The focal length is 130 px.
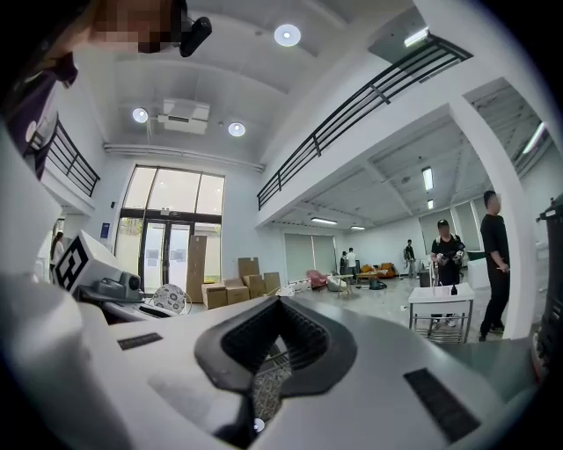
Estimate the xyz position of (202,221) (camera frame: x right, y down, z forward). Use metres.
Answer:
(-2.391, -0.187, 3.678)

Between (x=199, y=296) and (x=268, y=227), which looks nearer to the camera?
(x=199, y=296)

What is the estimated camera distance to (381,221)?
194.53 inches

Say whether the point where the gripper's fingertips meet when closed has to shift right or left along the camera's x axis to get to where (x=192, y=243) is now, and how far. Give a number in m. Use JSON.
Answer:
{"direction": "left", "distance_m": 2.297}

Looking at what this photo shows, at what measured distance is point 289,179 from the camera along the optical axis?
3.09 metres

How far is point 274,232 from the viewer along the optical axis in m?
4.73

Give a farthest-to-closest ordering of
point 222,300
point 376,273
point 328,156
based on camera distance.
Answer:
point 376,273 > point 222,300 > point 328,156

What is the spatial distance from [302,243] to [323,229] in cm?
139.4

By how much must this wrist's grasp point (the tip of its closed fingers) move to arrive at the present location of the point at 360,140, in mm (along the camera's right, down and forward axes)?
(1032, -1207, 1305)

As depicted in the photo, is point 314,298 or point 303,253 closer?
point 314,298

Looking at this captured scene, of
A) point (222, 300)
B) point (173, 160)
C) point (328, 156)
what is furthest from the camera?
point (173, 160)

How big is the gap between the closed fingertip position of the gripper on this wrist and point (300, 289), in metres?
4.95

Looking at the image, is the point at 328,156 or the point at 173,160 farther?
the point at 173,160

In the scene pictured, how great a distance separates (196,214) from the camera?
11.907ft

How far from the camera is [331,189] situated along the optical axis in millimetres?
2753

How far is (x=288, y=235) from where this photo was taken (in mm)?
5084

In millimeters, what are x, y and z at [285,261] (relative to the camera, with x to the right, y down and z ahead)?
(125, 1206, 4708)

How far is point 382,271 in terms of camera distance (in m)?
4.32

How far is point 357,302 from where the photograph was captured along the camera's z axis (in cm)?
284.0

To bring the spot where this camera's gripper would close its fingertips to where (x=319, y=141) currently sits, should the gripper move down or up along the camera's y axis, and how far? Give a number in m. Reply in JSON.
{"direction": "up", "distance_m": 1.749}

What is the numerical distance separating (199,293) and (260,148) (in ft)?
16.03

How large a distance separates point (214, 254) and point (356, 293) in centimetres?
448.6

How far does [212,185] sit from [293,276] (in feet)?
14.03

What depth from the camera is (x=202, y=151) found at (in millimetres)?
3660

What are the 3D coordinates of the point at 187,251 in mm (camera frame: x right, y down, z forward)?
(-2693, 680, 3324)

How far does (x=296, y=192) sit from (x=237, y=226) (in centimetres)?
233.5

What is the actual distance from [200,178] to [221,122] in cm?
191.2
